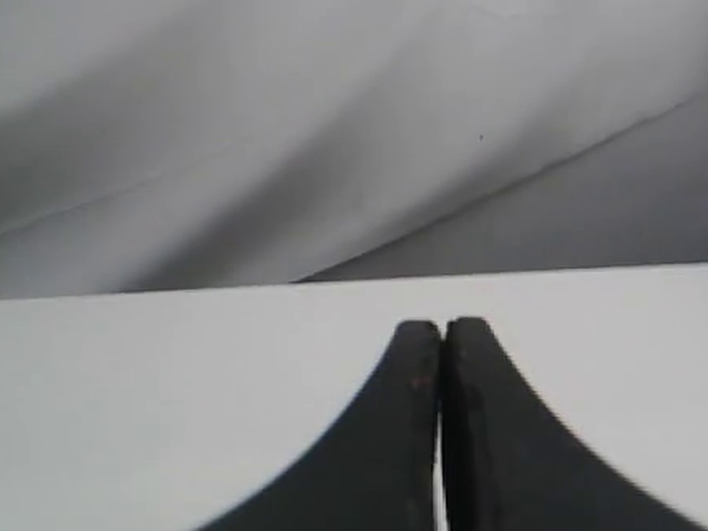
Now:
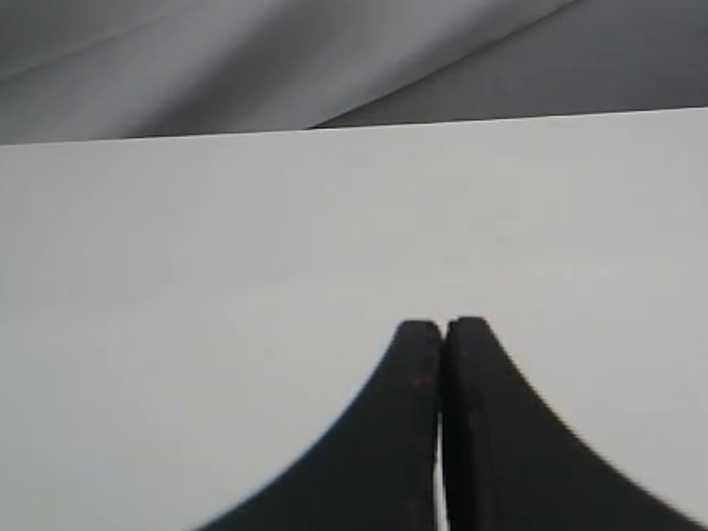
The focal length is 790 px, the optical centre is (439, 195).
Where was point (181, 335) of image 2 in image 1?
[163, 510]
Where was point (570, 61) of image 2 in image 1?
[559, 217]
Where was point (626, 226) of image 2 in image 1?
[616, 393]
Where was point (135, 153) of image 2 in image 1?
[130, 311]
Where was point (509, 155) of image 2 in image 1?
[499, 316]
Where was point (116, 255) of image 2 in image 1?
[103, 420]
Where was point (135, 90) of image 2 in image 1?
[134, 244]
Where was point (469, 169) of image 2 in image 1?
hidden
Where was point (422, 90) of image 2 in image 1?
[415, 244]
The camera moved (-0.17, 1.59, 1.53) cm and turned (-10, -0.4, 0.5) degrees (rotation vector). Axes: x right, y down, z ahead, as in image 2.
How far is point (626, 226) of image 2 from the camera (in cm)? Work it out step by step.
Match in image 1: (616, 393)
Lens distortion: small
Without the rotation = (616, 393) rotated by (10, 0.4, -0.5) degrees = (618, 250)
Shift in y = 250 - 226 = 24 px
Pixels from centre = 250 - 195 = 55 px
Depth = (focal length * move down - pixels from centre * move ahead) / shift = (790 * 1.59 - 55 * 1.53) / 24 = (1256.1 - 84.15) / 24 = 1171.95 / 24 = 48.8 cm
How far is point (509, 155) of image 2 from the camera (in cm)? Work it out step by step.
Match in image 1: (499, 316)
Lens distortion: small
Without the rotation = (499, 316) rotated by (10, 0.4, -0.5) degrees = (504, 177)
Shift in y = 177 - 155 = 22 px
Pixels from centre = 177 - 195 = -18 px
Depth = (focal length * move down - pixels from centre * move ahead) / shift = (790 * 1.59 - (-18) * 1.53) / 22 = (1256.1 - (-27.54)) / 22 = 1283.64 / 22 = 58.3 cm
